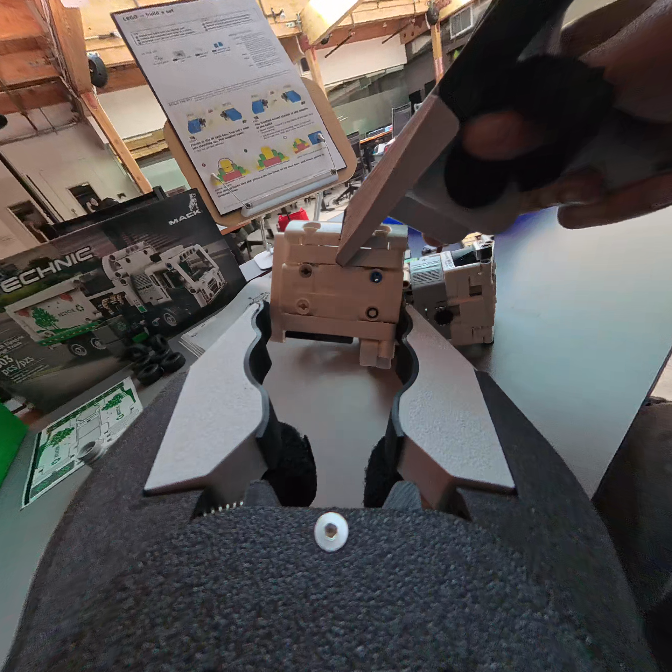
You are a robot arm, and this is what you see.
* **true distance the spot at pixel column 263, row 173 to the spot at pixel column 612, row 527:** 0.70 m
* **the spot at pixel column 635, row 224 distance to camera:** 0.32 m
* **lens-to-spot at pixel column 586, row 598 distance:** 0.05 m
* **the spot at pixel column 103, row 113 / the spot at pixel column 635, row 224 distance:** 6.71 m
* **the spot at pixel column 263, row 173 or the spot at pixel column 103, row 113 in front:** the spot at pixel column 263, row 173
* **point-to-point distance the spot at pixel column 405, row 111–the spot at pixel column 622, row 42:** 5.70 m
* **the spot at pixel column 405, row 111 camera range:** 4.48 m
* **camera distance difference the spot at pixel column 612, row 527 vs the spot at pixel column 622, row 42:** 0.17 m
